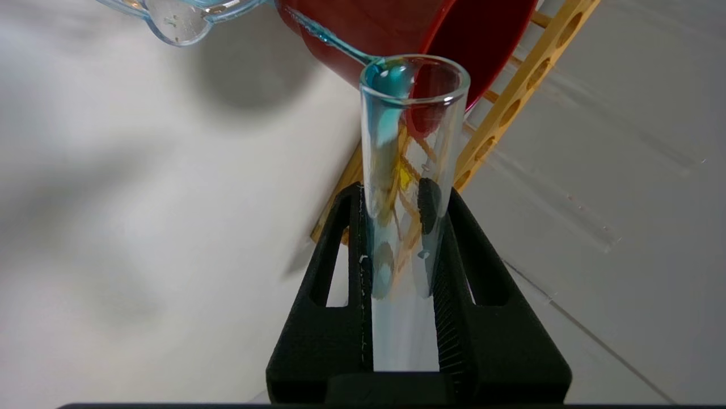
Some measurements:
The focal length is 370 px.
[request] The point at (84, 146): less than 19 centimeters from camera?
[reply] yes
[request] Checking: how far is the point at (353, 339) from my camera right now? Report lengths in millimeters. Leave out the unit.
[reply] 113
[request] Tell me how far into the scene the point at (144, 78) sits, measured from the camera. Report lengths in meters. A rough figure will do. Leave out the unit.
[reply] 0.15
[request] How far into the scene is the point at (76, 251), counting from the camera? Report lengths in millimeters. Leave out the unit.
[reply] 176
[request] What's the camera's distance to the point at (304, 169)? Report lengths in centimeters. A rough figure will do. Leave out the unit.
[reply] 28
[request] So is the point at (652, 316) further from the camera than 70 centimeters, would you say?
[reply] no
